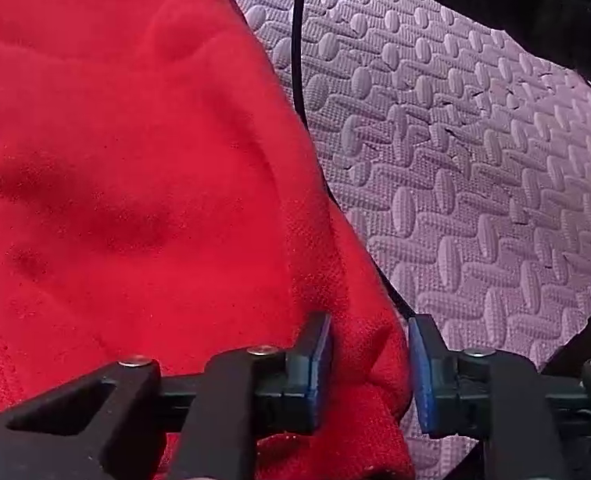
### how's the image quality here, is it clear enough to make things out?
it's a bit soft and grainy, but clear enough to make out the main things.

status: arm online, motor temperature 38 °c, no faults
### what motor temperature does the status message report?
the motor temperature is reported as 38 °c.

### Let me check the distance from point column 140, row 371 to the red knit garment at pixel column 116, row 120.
15.7 cm

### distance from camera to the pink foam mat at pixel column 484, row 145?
36.8 cm

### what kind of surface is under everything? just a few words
a textured pinkish-purple mat

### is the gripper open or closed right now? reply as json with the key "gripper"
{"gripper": "open"}

